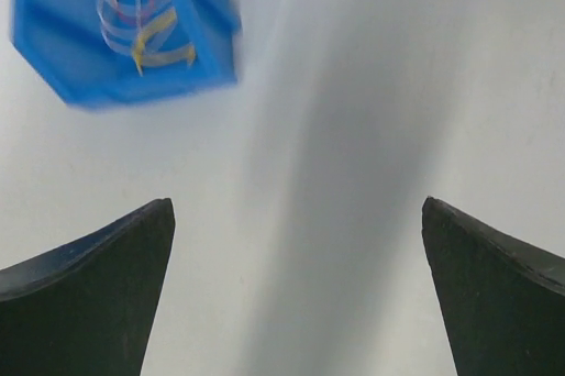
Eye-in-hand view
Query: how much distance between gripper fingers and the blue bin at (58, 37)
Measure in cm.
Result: 32.2
